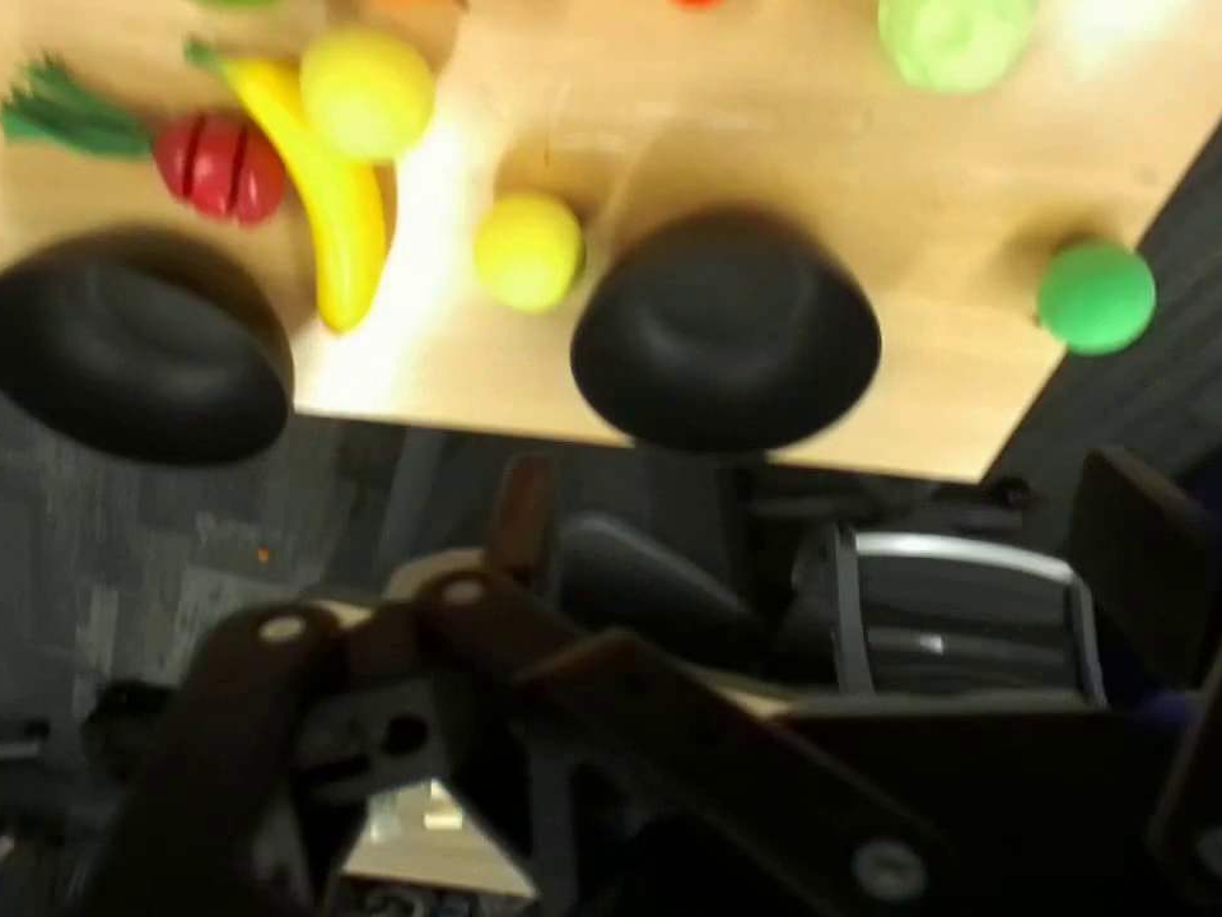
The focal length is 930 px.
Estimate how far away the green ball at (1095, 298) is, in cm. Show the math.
Real span ≈ 6.2 cm
Edges: (1039, 298), (1155, 298)
Span in the image = 1155 - 1039 = 116 px
Distance from the camera = focal length · real span / span in the image = 930 · 6.2 / 116 = 49.7 cm
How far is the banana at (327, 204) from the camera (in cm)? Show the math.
Real span ≈ 13.7 cm
Edges: (251, 57), (374, 295)
Span in the image = √((374 - 251)² + (295 - 57)²) = 268 px
Distance from the camera = focal length · real span / span in the image = 930 · 13.7 / 268 = 47.5 cm
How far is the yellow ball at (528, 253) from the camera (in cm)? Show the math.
Real span ≈ 6.6 cm
Edges: (528, 194), (528, 311)
Span in the image = 311 - 194 = 117 px
Distance from the camera = focal length · real span / span in the image = 930 · 6.6 / 117 = 52.5 cm
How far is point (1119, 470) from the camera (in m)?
0.15
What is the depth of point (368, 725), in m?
0.10
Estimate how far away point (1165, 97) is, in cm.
45.0
